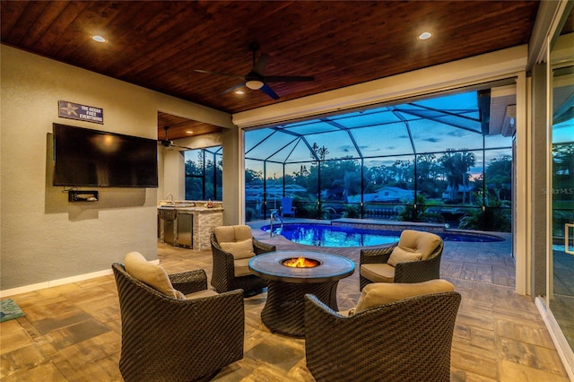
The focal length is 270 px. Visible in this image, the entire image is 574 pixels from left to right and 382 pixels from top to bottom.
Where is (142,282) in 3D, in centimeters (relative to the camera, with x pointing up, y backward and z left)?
(-60, -177, 94)

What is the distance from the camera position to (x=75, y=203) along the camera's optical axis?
4102 mm

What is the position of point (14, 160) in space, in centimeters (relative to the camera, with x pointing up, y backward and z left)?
(40, -356, 354)

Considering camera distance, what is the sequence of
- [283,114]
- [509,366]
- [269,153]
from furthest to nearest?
[269,153] → [283,114] → [509,366]

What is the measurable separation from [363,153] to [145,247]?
29.1ft

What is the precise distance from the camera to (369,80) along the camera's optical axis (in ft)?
15.3

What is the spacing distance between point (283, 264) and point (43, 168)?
3.67 metres

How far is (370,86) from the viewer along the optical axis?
4.69 meters

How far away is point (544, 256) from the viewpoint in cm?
321

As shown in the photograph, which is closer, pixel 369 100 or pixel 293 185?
pixel 369 100

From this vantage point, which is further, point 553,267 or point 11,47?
point 11,47

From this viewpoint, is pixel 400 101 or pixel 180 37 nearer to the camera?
pixel 180 37

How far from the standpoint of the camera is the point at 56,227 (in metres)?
3.91

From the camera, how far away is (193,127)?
7152mm

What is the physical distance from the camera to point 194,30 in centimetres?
319

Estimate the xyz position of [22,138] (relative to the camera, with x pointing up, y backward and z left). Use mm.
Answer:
(696, -3625, 3505)

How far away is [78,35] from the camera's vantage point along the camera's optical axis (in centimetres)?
330

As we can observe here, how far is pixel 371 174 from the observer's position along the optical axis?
38.9 ft

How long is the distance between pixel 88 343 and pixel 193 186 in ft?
25.1

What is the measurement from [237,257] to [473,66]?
4.18m

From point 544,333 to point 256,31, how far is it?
14.2 feet

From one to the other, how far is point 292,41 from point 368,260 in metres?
2.93

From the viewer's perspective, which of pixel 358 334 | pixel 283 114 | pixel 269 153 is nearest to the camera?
pixel 358 334
